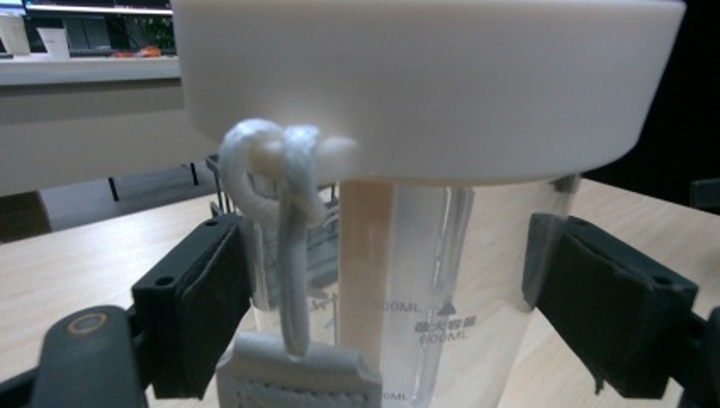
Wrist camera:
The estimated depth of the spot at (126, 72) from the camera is 130.9 cm.
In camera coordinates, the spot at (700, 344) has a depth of 6.1 cm.
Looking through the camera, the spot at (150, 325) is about 6.6 cm away.
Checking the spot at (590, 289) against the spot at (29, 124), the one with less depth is the spot at (590, 289).
